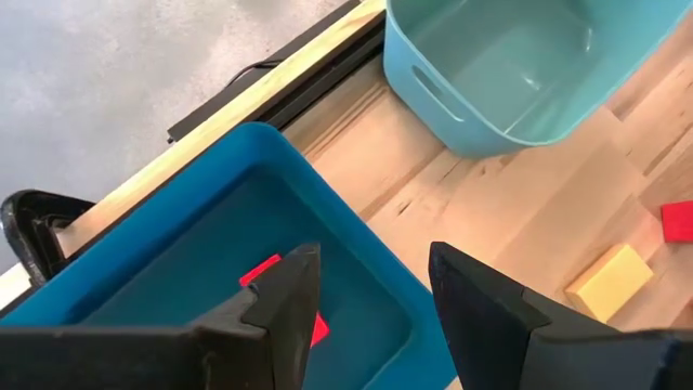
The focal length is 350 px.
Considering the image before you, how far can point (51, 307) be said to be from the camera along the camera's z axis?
19.7cm

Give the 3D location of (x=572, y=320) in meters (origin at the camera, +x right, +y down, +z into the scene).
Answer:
(0.040, 0.022, 0.062)

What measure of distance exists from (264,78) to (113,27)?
1222 millimetres

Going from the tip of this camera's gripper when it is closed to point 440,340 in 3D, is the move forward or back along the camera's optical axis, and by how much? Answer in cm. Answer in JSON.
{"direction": "forward", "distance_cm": 11.7}

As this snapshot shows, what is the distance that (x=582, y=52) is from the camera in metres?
0.302

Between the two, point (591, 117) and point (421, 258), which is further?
point (591, 117)

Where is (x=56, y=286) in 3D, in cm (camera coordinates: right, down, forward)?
(-15.4, 4.7, 18.3)

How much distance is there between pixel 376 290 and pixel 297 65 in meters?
0.181

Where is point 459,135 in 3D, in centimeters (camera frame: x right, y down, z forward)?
(7.6, -4.3, 24.2)

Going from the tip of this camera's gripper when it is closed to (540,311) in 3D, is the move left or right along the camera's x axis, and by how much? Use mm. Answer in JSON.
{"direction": "right", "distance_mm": 26}

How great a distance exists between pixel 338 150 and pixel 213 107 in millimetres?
105

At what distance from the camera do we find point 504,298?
7.0 cm

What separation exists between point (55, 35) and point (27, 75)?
0.157 metres

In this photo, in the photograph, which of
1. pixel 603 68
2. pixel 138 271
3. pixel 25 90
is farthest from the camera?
pixel 25 90

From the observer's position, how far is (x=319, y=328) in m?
0.218

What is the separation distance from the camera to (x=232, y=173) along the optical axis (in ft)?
0.800

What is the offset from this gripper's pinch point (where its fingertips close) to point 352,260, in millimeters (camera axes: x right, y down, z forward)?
(-7, 27, 149)

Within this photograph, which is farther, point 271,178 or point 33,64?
point 33,64

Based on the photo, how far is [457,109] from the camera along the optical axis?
0.710 ft

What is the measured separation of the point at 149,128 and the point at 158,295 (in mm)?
1036

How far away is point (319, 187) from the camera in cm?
21.7

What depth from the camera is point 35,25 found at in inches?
44.16

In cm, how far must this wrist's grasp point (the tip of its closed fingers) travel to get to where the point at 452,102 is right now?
14.0

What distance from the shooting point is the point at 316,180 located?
0.209m

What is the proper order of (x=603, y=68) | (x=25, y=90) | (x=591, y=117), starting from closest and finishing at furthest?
(x=603, y=68) → (x=591, y=117) → (x=25, y=90)

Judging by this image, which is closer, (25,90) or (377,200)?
(377,200)

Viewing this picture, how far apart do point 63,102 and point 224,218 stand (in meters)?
1.204
